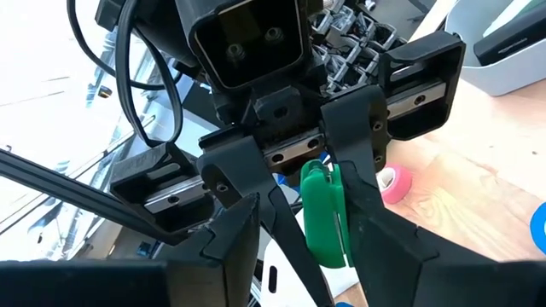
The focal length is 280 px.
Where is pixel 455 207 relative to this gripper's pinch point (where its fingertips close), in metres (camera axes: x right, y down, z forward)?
(0.176, 0.034, 0.171)

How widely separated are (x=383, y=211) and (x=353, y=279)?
1.010 ft

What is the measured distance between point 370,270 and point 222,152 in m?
0.080

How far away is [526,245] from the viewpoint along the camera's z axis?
8.64 inches

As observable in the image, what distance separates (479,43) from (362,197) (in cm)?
33.8

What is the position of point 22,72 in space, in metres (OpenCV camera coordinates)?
(-2.619, -0.867, 2.853)

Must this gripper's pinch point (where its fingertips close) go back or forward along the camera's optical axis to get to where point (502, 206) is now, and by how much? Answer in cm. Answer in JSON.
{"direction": "forward", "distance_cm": 13.6}

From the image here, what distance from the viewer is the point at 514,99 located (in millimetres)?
277

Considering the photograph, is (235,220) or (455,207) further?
(455,207)

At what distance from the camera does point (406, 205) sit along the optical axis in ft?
1.088

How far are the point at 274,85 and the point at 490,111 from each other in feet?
0.925

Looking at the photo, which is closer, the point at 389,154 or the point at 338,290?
the point at 338,290

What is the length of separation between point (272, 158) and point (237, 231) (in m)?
0.070

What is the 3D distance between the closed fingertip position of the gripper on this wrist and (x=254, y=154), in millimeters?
33

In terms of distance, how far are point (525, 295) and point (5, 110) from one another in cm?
402.0

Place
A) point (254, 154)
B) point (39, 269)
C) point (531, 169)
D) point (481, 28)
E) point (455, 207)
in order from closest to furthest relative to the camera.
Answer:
point (39, 269)
point (254, 154)
point (531, 169)
point (455, 207)
point (481, 28)

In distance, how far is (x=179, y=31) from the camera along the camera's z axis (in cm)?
13.3

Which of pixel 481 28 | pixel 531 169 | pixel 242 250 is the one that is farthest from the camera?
pixel 481 28

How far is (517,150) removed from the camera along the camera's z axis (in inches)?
10.02

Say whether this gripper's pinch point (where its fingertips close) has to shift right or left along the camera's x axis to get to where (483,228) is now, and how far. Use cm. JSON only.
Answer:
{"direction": "right", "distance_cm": 18.1}

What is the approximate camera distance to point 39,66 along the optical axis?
9.705 ft

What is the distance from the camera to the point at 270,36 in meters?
0.129

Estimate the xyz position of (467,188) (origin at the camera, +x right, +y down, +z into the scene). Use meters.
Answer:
(0.196, 0.033, 0.278)

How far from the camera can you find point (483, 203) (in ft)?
0.850

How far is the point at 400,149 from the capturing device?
0.380 m

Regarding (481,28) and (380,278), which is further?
(481,28)

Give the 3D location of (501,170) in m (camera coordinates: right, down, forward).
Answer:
(0.215, 0.014, 0.259)
